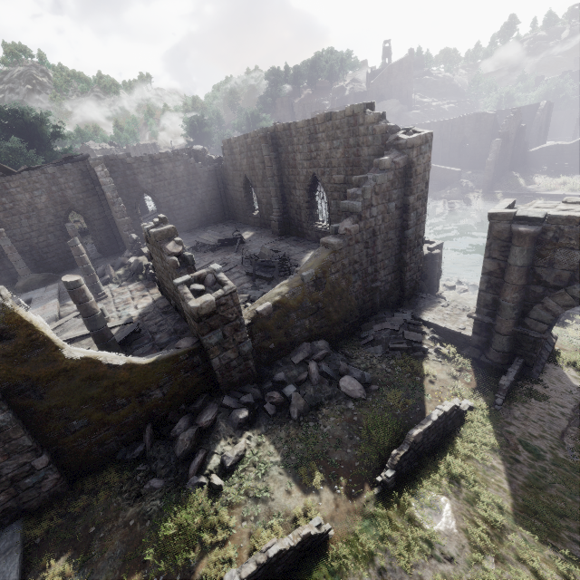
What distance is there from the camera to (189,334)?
36.3 ft

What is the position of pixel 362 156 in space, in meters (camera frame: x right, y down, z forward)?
(3.39, -6.20, 13.46)

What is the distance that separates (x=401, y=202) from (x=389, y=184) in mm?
1228

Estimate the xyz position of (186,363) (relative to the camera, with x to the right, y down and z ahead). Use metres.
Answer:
(-3.05, 2.17, 8.52)

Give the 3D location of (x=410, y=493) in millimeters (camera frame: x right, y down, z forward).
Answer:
(2739, 4607, 6566)

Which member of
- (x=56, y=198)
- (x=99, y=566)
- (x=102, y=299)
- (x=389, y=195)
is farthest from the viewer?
(x=56, y=198)

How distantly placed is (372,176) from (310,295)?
5.34 meters

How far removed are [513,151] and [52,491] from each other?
51.1m

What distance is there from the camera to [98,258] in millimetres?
23250

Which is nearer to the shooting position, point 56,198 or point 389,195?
point 389,195

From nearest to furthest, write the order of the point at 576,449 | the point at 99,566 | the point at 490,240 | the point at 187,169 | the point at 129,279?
the point at 99,566 < the point at 576,449 < the point at 490,240 < the point at 129,279 < the point at 187,169

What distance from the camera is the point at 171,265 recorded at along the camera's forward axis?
9.54 meters

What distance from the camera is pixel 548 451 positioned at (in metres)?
7.32

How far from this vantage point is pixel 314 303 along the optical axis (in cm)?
1109

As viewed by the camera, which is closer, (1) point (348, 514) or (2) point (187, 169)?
(1) point (348, 514)

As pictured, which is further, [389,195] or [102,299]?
[102,299]

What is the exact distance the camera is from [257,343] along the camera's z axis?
998 centimetres

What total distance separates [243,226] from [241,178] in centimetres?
401

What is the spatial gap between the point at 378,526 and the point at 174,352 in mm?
6446

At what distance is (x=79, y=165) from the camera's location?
68.9 ft

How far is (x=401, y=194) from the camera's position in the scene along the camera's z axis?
39.7 feet

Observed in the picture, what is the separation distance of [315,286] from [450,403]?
5.57 meters

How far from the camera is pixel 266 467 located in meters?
7.51
